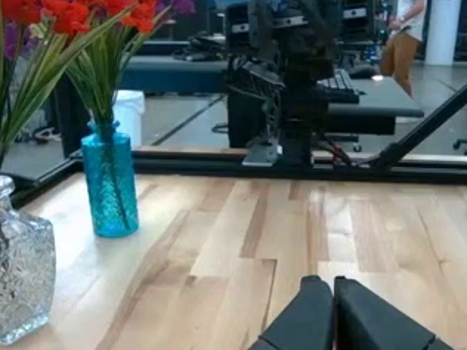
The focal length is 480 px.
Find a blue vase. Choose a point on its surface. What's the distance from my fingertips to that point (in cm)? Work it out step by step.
Where the fingertips would meet: at (333, 297), depth ≈ 11.0 cm
Blue vase: at (105, 143), depth ≈ 53.6 cm
Forward = object depth - fingertip depth = 53.6 - 11.0 = 42.6 cm
Right of the fingertips ≈ -21.6 cm
Down from the fingertips ≈ -9.8 cm
Straight-line distance = √(forward² + right² + down²) = √(42.6² + (-21.6)² + (-9.8)²) = 48.8 cm
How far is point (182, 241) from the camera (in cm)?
56.2
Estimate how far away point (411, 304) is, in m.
0.446
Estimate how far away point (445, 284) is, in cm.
48.1
